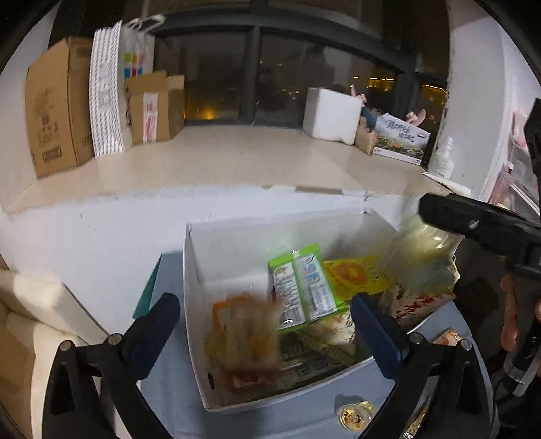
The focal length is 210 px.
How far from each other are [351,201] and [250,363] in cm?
30.4

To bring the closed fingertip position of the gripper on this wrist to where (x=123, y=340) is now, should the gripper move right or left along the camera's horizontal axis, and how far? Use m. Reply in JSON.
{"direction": "left", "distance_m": 0.059}

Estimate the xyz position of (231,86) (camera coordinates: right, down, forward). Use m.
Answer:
(-0.133, -0.553, 0.631)

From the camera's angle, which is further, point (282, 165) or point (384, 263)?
point (282, 165)

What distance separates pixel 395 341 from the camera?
65 millimetres

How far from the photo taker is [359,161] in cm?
50.3

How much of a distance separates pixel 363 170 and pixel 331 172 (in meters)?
0.113

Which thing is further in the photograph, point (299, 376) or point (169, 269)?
point (169, 269)

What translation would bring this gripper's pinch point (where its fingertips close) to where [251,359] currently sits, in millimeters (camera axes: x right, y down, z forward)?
(-16, 98, 61)

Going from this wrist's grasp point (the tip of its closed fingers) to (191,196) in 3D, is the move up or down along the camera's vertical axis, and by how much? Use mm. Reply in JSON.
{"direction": "up", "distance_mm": 92}

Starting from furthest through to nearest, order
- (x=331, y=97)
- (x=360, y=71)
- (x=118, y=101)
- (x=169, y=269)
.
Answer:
(x=360, y=71) > (x=331, y=97) > (x=118, y=101) > (x=169, y=269)

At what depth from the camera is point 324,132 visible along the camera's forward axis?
62.0 cm

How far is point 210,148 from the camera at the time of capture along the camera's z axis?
453 millimetres

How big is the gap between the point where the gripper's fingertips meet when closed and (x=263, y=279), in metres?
0.199

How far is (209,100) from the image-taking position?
65.4 centimetres

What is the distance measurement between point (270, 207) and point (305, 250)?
0.290 ft

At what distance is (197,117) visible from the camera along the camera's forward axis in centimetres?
68.7

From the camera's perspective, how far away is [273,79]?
0.635 meters

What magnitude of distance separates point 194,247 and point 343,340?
0.215 metres

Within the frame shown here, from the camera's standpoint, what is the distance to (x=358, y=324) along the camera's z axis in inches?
3.76

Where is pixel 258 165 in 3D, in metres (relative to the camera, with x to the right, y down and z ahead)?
(-0.015, -0.129, 0.378)

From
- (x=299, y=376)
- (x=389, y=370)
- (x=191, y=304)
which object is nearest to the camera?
(x=389, y=370)

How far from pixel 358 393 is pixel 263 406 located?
121 mm

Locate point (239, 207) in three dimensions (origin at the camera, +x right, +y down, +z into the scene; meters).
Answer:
(-0.042, -0.041, 0.323)

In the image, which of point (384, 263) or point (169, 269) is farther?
point (169, 269)

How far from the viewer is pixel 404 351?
0.191 ft

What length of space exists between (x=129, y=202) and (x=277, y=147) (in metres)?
0.374
